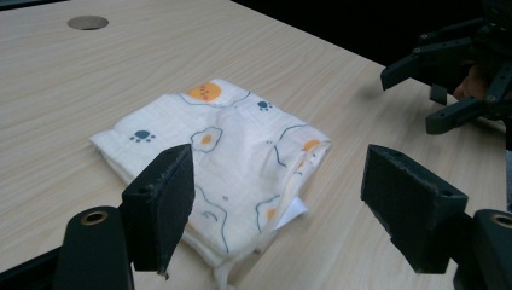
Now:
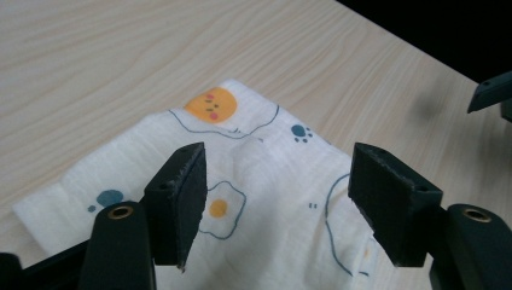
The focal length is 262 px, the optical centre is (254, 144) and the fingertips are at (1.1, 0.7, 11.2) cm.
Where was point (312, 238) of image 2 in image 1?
[266, 155]
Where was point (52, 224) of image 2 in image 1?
[111, 144]
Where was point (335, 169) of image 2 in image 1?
[286, 124]
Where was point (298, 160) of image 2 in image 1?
[261, 119]
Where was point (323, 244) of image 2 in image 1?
[271, 157]
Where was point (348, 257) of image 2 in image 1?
[286, 161]
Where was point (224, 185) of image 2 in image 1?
[210, 128]
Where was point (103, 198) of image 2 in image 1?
[138, 134]
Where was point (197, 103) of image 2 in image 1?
[195, 90]
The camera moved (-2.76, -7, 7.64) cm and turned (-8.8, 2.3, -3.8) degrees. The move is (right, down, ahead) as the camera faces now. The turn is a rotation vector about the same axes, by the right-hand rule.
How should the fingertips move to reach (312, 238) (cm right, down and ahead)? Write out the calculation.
Match in image 1: (266, 155)
Lens distortion: small
Corrected for the turn = (266, 155) rotated by (8.8, -2.3, 3.8) degrees = (256, 115)
Parallax in y = 115 - 238 = -123 px
Pixels from centre = 115 - 144 = -29 px
Depth = (focal length * move down - pixels from centre * move ahead) / parallax = (262 * (-7) - (-29) * 7.64) / (-123) = (-1834 - (-221.56)) / (-123) = -1612.44 / (-123) = 13.1 cm
Right of the camera = (x - centre x) * depth / focal length = (312 - 254) * 13.1 / 262 = 2.9 cm
Down from the camera = (y - centre y) * depth / focal length = (238 - 144) * 13.1 / 262 = 4.7 cm
Offset = (right, down, depth) - fingertips = (2.9, 4.7, 13.1) - (1.1, 0.7, 11.2) = (1.8, 4.0, 1.9) cm
Would closing now pinch that exact spot? no
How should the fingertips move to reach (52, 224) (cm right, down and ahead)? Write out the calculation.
Match in image 1: (111, 144)
Lens distortion: small
Corrected for the turn = (111, 144) rotated by (8.8, -2.3, 3.8) degrees = (96, 93)
Parallax in y = 93 - 224 = -131 px
Pixels from centre = 93 - 144 = -51 px
Depth = (focal length * move down - pixels from centre * move ahead) / parallax = (262 * (-7) - (-51) * 7.64) / (-131) = (-1834 - (-389.64)) / (-131) = -1444.36 / (-131) = 11.0 cm
Right of the camera = (x - centre x) * depth / focal length = (52 - 254) * 11.0 / 262 = -8.5 cm
Down from the camera = (y - centre y) * depth / focal length = (224 - 144) * 11.0 / 262 = 3.4 cm
Offset = (right, down, depth) - fingertips = (-8.5, 3.4, 11.0) - (1.1, 0.7, 11.2) = (-9.6, 2.7, -0.2) cm
Would closing now pinch that exact spot? no
